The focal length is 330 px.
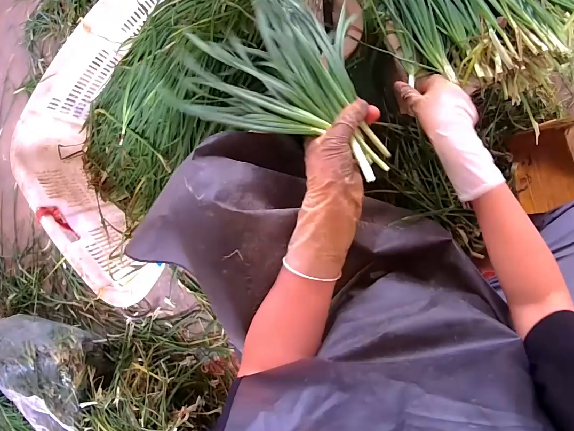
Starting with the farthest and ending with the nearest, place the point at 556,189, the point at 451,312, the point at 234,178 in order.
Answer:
the point at 556,189, the point at 234,178, the point at 451,312

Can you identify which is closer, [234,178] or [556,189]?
[234,178]

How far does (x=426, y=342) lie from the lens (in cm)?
29.3

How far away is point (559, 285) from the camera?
28.8 cm

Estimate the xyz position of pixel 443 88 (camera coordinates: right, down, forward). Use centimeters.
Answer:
(18.9, -16.1, 35.3)

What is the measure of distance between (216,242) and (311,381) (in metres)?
0.168

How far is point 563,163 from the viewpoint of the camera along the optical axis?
1.810ft

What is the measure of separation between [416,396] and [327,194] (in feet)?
0.668

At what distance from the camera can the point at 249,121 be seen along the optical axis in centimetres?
36.6

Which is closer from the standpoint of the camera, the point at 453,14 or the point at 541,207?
the point at 453,14

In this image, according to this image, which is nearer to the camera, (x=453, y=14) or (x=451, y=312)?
(x=451, y=312)

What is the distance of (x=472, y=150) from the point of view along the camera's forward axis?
0.334 meters

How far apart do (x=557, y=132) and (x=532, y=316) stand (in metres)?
0.525

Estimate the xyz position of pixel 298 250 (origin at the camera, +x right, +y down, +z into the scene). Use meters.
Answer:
(0.012, 0.036, 0.341)

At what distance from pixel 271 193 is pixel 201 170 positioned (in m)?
0.087

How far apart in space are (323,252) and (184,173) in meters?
0.169

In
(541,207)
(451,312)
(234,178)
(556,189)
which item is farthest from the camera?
(541,207)

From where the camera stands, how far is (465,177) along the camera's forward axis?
33.4cm

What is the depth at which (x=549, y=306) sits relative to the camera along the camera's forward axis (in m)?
0.271

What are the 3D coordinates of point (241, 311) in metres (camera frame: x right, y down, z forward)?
(-0.059, 0.116, 0.387)

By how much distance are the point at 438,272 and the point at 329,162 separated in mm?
254

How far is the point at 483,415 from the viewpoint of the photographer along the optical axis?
17.2 cm

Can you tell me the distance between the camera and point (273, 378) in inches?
10.13
